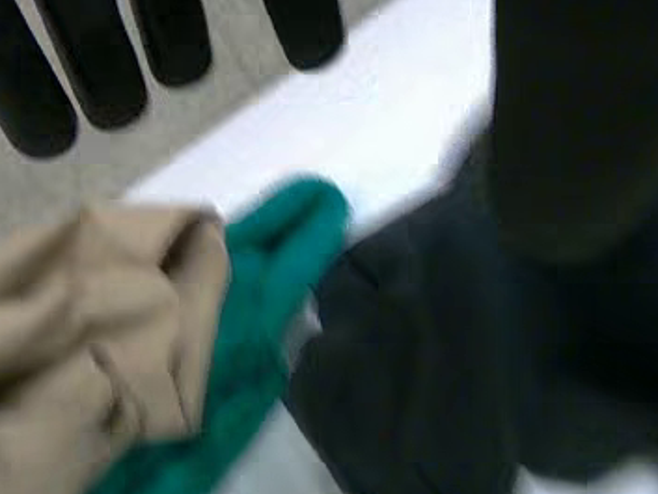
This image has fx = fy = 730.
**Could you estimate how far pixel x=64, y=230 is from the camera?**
0.363 m

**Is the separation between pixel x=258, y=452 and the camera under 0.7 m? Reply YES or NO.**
YES

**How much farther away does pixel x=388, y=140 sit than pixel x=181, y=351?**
0.204 m

